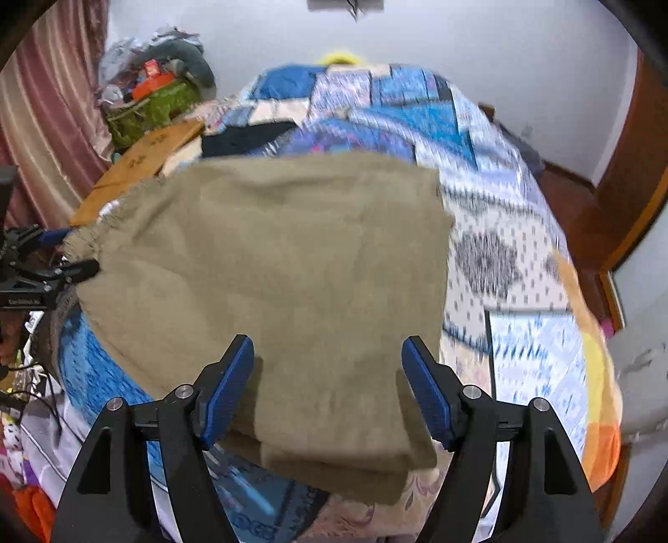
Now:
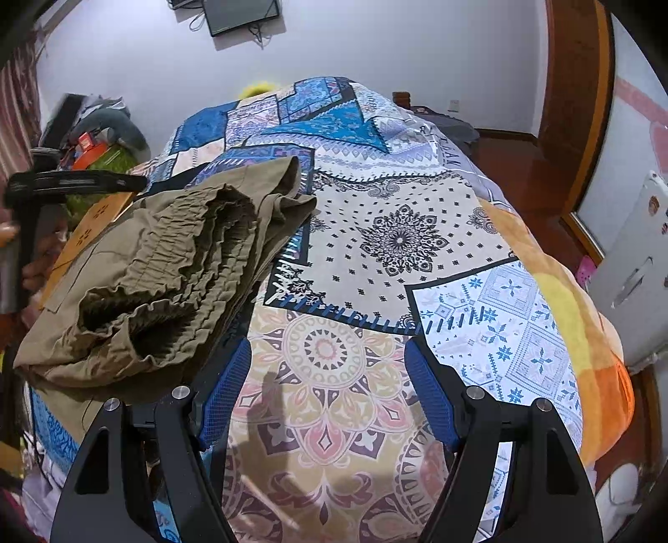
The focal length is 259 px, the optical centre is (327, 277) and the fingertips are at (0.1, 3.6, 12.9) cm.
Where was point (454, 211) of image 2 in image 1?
[532, 249]
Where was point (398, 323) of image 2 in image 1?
[477, 340]
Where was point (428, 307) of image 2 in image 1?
[499, 332]
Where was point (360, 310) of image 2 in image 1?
[454, 322]
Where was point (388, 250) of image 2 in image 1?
[473, 268]
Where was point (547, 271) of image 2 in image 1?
[590, 331]
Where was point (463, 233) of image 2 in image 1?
[535, 273]
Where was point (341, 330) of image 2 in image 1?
[442, 337]
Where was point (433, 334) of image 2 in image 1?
[499, 357]
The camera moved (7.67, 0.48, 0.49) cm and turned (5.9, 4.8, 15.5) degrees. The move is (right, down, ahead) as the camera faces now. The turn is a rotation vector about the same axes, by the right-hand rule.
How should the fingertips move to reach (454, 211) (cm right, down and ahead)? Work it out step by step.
In image 1: (532, 249)
Lens distortion: too large to triangulate
Depth ≈ 28.0 cm
Right of the camera ≈ 15.5 cm
Down from the camera ≈ -8.0 cm
From the fingertips = (right, down, depth) − fingertips = (15.5, -8.0, 28.0) − (0.1, 3.6, 12.9) = (15.4, -11.6, 15.1) cm
Between the fingers? no
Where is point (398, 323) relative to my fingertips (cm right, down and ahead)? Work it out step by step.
In image 1: (477, 340)
Lens distortion: too large to triangulate
Depth ≈ 20.8 cm
Right of the camera ≈ 6.0 cm
Down from the camera ≈ 3.9 cm
From the fingertips = (right, down, depth) − fingertips = (6.0, 3.9, 20.8) − (0.1, 3.6, 12.9) = (5.9, 0.3, 7.9) cm
Between the fingers? no
